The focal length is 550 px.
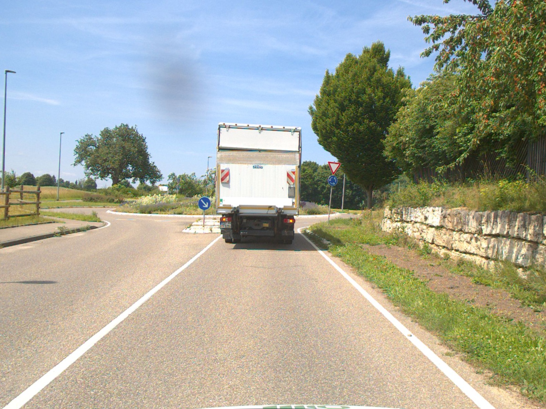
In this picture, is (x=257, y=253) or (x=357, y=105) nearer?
(x=257, y=253)

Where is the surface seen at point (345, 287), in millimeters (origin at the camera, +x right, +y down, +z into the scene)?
(1267, 1395, 9677)

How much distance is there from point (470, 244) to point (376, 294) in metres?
5.43

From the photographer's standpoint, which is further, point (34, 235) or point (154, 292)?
point (34, 235)

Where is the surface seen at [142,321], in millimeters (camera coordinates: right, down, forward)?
(-1574, 1345, 6643)

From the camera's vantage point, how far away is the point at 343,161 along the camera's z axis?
110 ft

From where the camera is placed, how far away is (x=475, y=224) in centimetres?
1327

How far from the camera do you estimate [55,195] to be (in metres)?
71.8

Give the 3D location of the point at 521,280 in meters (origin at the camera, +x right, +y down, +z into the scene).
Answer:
(4.62, 1.34, 10.20)

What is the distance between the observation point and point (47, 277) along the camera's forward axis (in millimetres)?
9914

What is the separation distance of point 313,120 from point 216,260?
74.7 feet

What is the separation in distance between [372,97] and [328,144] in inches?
160

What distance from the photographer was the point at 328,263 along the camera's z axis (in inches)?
523

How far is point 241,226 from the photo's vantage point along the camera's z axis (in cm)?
1691

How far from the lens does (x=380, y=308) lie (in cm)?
789

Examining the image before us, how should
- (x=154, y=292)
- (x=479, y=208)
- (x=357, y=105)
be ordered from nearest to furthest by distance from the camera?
(x=154, y=292), (x=479, y=208), (x=357, y=105)

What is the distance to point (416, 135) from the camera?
20.3 m

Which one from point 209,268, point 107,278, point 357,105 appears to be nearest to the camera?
point 107,278

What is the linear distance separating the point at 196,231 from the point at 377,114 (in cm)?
1328

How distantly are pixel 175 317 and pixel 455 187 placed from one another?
13.5 meters

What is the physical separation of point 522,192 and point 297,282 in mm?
6137

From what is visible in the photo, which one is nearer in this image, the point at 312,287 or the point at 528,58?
the point at 528,58

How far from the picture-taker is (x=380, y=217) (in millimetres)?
24084
